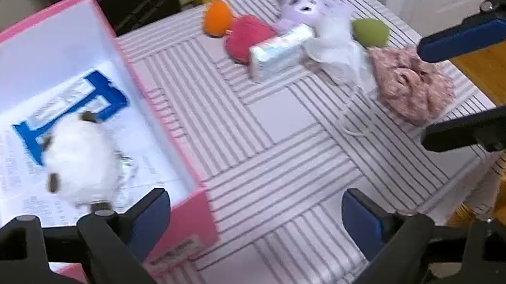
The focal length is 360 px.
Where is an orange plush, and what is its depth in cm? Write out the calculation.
Position in the image: (217, 20)
Edge pixels: (217, 0), (217, 37)
Size in pixels = 37 − 0 = 37 px
Real size ≈ 4.7 cm
Distance = focal length × real size ÷ size in pixels = 360 × 4.7 ÷ 37 = 45.7 cm
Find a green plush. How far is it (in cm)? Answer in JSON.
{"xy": [370, 33], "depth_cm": 42.4}
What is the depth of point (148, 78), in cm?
42.7
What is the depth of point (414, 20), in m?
1.125
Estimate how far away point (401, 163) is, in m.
0.345
